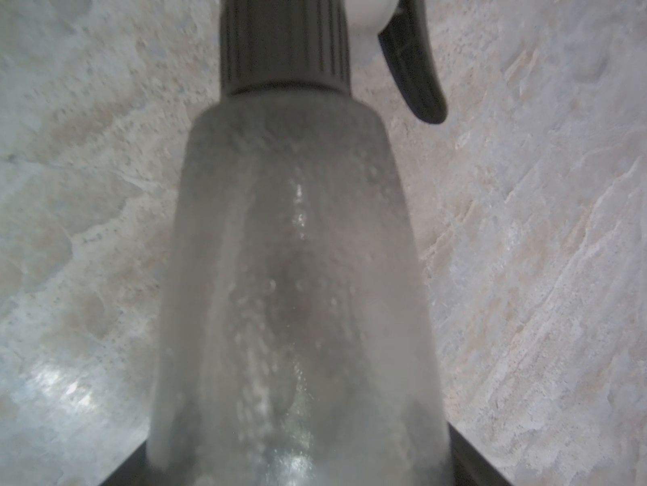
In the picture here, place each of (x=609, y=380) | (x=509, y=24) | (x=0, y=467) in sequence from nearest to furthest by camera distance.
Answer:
1. (x=0, y=467)
2. (x=509, y=24)
3. (x=609, y=380)

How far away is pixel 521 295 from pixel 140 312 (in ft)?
0.64

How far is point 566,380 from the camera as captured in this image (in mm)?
192

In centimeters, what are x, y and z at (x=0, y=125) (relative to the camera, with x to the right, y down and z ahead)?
(-9.0, -3.1, 7.1)

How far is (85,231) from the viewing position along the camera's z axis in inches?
3.14

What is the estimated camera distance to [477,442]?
16.5cm

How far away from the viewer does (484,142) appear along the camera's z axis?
142 mm

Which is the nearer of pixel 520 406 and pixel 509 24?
pixel 509 24

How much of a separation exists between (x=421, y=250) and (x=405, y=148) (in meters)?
0.04

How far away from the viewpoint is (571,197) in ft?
0.56

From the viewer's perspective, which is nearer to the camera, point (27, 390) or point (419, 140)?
point (27, 390)

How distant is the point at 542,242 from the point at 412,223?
0.09 m

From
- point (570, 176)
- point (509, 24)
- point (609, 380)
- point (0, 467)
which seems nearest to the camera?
point (0, 467)

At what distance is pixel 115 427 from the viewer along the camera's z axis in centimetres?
8.8

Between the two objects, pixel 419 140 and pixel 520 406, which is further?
pixel 520 406

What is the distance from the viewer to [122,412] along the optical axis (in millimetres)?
88

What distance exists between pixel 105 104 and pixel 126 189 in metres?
0.02

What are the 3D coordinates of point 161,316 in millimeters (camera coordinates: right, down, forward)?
(-57, 24, 91)

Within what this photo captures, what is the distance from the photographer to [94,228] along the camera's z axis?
0.08 metres

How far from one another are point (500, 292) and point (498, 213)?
0.04 meters

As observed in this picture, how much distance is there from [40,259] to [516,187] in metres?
0.21

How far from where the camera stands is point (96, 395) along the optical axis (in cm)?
8.5

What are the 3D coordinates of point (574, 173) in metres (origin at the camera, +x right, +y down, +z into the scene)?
(0.146, -0.037, 0.171)
